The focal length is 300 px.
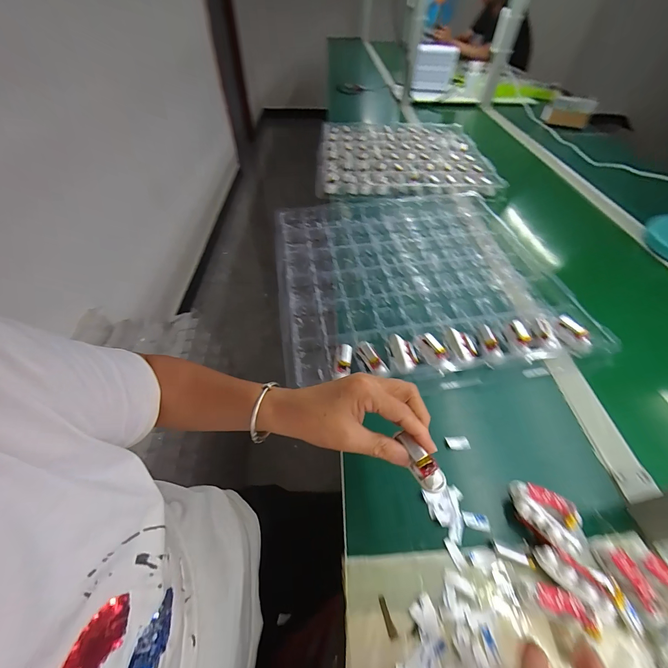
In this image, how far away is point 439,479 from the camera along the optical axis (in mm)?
257

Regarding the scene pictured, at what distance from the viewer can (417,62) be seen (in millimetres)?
1221

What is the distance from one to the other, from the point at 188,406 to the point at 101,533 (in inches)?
4.93

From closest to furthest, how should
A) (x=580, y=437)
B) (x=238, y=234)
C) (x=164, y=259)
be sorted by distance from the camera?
(x=580, y=437)
(x=164, y=259)
(x=238, y=234)

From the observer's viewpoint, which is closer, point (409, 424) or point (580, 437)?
point (409, 424)

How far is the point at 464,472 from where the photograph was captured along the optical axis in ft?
1.124

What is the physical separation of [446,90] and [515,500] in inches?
62.40

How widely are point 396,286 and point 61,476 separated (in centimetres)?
49.6

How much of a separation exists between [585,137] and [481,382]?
1261 millimetres

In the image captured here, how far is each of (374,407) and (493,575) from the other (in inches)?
7.78

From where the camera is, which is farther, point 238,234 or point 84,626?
point 238,234

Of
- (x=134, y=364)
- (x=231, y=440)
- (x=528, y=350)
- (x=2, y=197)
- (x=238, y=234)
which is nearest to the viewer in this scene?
(x=134, y=364)

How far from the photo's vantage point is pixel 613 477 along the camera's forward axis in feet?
1.100

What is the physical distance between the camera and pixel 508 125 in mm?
950

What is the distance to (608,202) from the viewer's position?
2.431 feet

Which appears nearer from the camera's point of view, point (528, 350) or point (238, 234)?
point (528, 350)

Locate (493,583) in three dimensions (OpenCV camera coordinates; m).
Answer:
(0.147, 0.229, 0.275)

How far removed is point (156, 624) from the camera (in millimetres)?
220

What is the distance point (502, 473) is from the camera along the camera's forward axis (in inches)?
13.53

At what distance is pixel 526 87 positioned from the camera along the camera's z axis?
126.9cm

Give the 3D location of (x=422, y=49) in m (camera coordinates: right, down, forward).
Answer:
(0.344, -1.106, 1.165)

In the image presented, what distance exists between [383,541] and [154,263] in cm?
123.8

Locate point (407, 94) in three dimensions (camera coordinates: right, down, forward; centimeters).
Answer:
(29.7, -96.6, 121.1)
